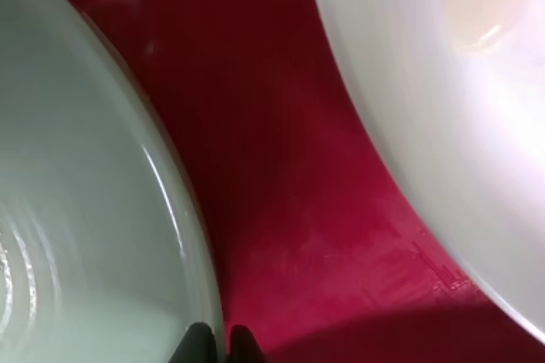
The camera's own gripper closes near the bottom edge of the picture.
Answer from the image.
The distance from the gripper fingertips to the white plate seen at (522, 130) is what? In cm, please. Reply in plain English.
From the fingertips, the distance to the white plate seen at (522, 130) comes to 6.7 centimeters.

